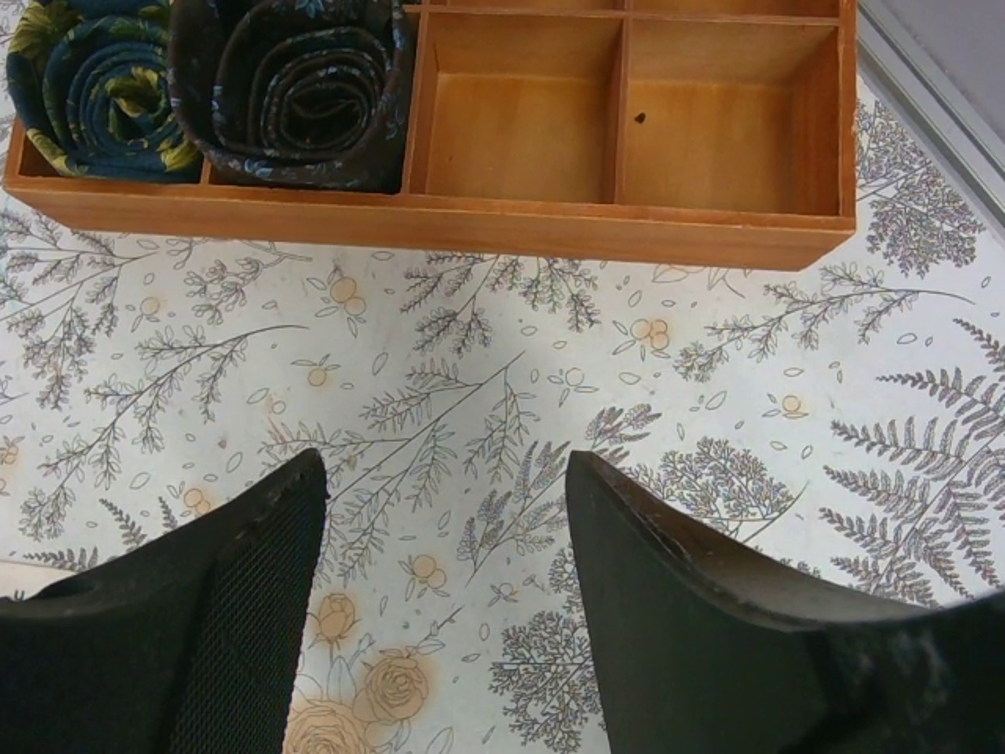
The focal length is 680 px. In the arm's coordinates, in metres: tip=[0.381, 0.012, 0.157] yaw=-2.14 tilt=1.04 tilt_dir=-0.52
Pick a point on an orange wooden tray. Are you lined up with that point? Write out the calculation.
Orange wooden tray: pixel (589, 153)
Going straight down, the gripper lands at: (478, 483)
Offset right in the picture: about 0.053 m
Offset up in the picture: about 0.150 m
Picture right, in the arm's axes = (cos(yaw), sin(yaw)) = (cos(-2.14), sin(-2.14)) = (-0.539, -0.842)
Picture up, in the arm's axes = (-sin(yaw), cos(yaw)) = (0.842, -0.539)
Move = offset right * picture right + offset up * picture up = 0.053 * (-0.539, -0.842) + 0.150 * (0.842, -0.539) = (0.098, -0.125) m
Target = tip + move = (0.381, 0.012) + (0.098, -0.125) = (0.479, -0.113) m
Length of the move = sqrt(0.098^2 + (-0.125)^2) = 0.159 m
Lined up (within 0.02 m)? 0.159 >= 0.02, so no
